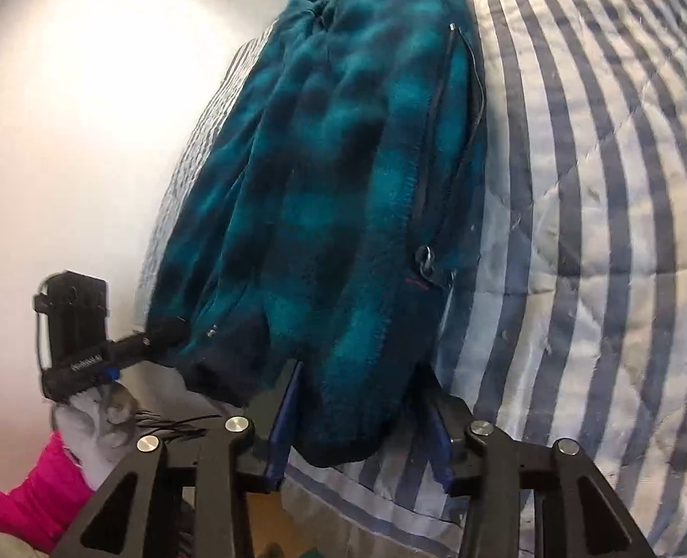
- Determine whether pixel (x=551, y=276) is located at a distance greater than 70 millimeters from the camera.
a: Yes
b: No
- a
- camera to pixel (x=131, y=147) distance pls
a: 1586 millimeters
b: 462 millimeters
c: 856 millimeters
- b
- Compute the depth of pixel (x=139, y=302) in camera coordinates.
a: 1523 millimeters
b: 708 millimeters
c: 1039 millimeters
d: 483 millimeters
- d
